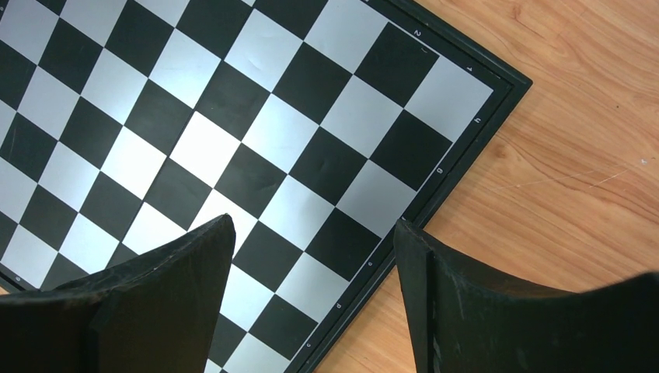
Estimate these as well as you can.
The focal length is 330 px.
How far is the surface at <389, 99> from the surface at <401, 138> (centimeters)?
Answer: 2.4 cm
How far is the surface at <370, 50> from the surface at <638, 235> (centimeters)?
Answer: 20.2 cm
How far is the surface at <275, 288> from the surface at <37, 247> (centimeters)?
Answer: 17.7 cm
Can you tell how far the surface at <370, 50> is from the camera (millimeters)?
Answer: 192 mm
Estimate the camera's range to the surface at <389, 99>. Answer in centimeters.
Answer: 19.4 cm
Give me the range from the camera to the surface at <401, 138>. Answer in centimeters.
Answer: 19.6 cm
